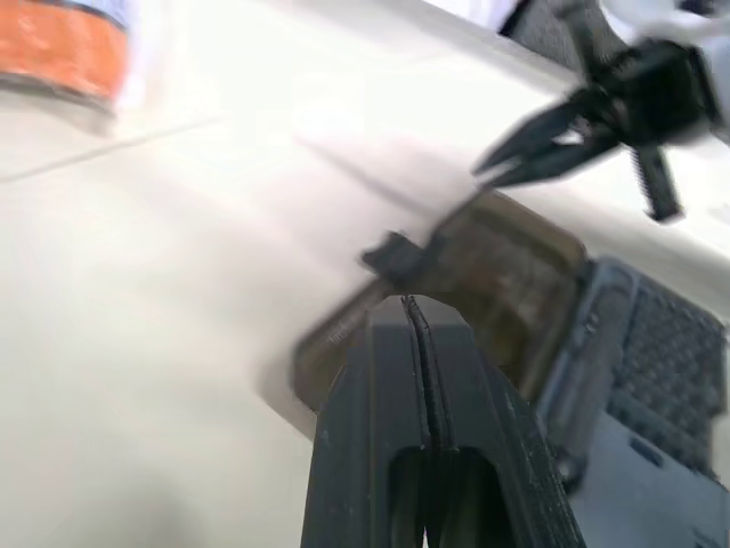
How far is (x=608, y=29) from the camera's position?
229 mm

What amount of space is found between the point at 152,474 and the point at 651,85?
10.24 inches

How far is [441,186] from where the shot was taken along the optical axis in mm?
289

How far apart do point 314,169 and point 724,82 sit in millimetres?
206

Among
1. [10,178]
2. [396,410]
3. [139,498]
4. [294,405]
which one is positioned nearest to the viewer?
[396,410]

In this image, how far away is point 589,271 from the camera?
256mm

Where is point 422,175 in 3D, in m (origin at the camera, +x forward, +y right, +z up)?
(0.293, 0.037, 0.065)

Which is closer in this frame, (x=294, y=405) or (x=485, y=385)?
(x=485, y=385)

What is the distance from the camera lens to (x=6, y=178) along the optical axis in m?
0.200

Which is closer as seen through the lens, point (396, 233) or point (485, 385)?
point (485, 385)

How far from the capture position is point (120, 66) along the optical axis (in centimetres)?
25.4

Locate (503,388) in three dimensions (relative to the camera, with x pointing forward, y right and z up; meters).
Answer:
(0.066, 0.020, -0.017)

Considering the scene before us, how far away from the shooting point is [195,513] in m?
0.125

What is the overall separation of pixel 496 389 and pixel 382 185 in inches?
8.60

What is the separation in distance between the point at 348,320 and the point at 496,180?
0.113 meters

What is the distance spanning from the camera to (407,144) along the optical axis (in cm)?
31.9

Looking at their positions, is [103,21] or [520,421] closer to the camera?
[520,421]

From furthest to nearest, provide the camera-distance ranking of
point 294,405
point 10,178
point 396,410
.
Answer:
point 10,178 > point 294,405 > point 396,410

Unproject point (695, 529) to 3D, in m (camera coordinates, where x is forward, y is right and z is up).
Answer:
(0.157, 0.117, -0.091)

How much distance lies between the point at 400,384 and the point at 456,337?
15 millimetres

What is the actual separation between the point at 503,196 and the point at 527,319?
104 millimetres

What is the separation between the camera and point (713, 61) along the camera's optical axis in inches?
7.84

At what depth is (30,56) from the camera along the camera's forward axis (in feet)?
0.754
